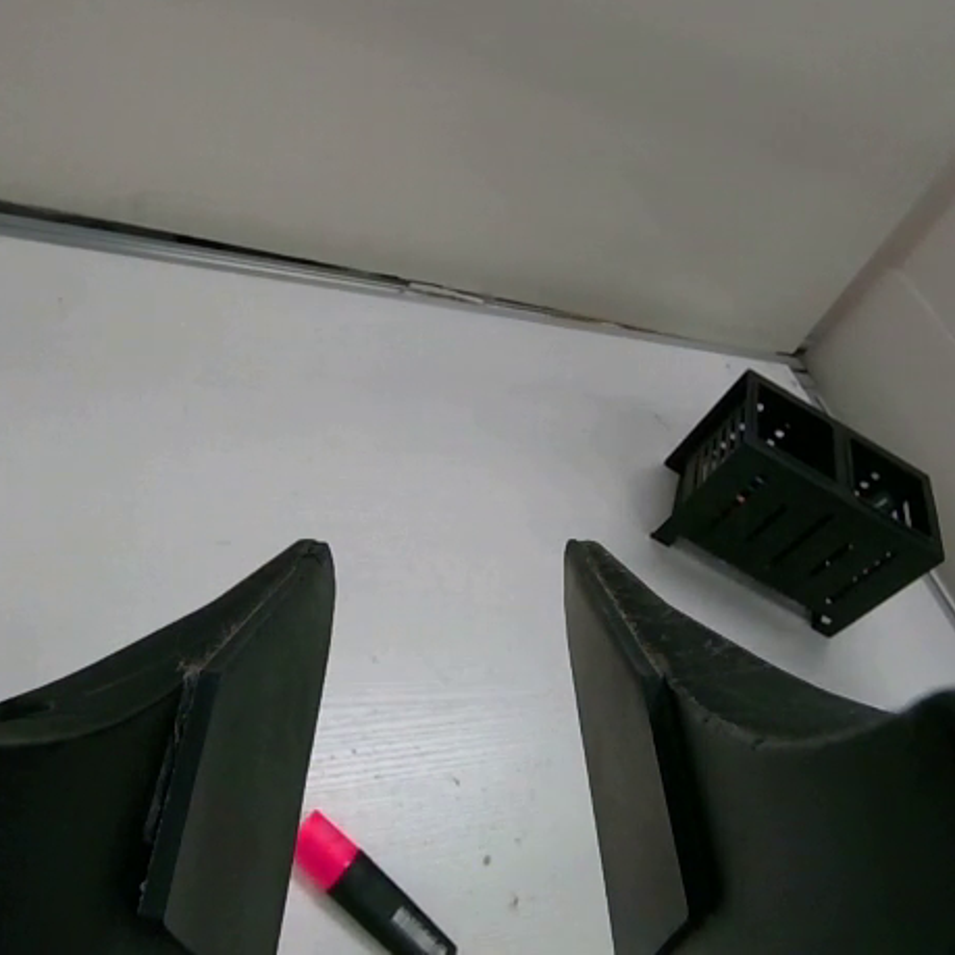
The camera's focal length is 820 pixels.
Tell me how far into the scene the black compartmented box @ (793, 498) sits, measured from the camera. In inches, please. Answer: 24.5 inches
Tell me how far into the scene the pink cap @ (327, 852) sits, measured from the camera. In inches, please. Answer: 16.4 inches
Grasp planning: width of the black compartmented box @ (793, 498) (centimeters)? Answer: 14.7 centimeters
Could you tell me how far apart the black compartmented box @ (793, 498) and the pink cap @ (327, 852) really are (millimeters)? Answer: 419 millimeters
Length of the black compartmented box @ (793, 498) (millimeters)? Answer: 219 millimeters
